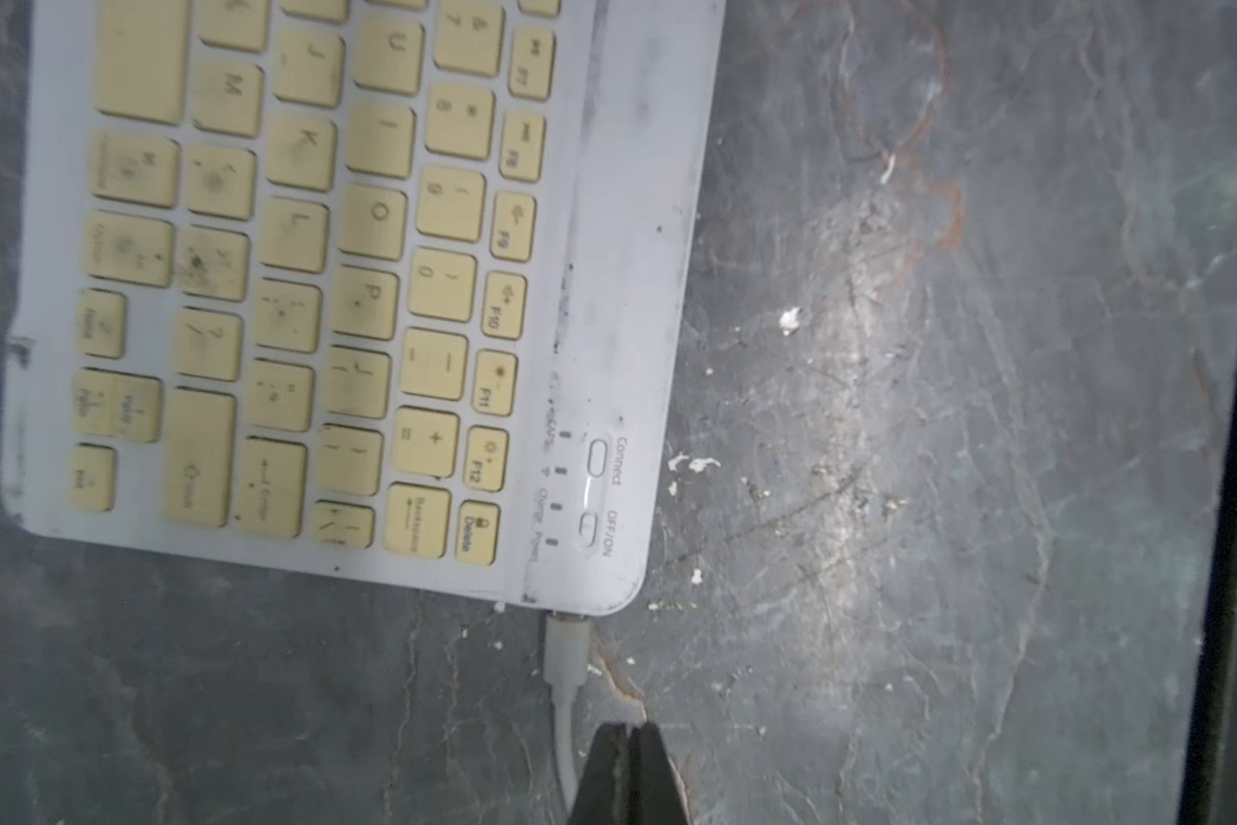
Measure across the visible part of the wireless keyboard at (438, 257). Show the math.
Actual span ~ 14.8 cm
Endpoints: (25, 227), (685, 275)
Span in pixels = sqrt((685 - 25)**2 + (275 - 227)**2) = 662 px
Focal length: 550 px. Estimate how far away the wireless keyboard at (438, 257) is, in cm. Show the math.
Depth = focal length * actual span / span in pixels = 550 * 14.8 / 662 = 12.3 cm
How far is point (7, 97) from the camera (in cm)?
12.3
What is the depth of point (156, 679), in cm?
13.5
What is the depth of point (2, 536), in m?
0.131
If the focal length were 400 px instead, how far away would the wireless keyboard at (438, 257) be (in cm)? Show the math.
Depth = focal length * actual span / span in pixels = 400 * 14.8 / 662 = 8.9 cm
